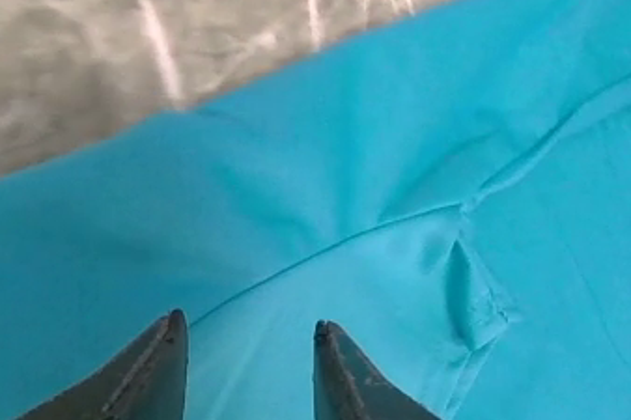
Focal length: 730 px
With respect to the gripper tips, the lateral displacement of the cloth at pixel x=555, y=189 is 13 cm to the right.
